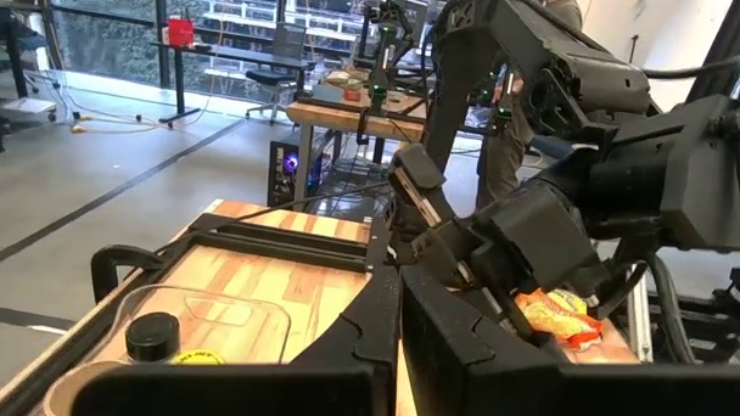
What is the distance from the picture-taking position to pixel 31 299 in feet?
5.407

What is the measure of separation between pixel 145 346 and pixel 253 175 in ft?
10.012

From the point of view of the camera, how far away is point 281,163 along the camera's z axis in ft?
8.258

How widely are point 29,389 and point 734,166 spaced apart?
0.590 meters

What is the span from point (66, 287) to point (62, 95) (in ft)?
11.264

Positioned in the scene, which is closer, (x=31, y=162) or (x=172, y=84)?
(x=31, y=162)

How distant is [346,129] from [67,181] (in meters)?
2.155

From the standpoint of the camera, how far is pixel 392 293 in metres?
0.085

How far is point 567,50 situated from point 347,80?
2048 millimetres

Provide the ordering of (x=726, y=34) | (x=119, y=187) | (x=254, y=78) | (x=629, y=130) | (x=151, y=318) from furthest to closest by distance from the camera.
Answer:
(x=254, y=78)
(x=119, y=187)
(x=726, y=34)
(x=151, y=318)
(x=629, y=130)

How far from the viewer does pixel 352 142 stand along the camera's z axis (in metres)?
3.349

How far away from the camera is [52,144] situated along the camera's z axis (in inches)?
126.97

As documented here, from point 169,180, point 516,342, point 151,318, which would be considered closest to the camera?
point 516,342

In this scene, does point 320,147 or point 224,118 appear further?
point 224,118

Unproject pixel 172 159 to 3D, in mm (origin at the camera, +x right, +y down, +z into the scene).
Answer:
(-1662, -403, 3286)

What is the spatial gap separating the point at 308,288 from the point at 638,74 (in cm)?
49.7

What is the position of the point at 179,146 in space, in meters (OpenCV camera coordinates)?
(-1.759, -0.566, 3.614)

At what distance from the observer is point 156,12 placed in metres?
4.205

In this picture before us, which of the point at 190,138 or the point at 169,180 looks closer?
the point at 169,180

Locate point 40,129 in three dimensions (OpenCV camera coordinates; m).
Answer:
(-2.927, -0.698, 3.449)

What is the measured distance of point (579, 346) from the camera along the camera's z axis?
1.888 ft

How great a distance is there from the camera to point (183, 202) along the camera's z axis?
104.30 inches

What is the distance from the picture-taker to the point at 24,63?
3994 millimetres
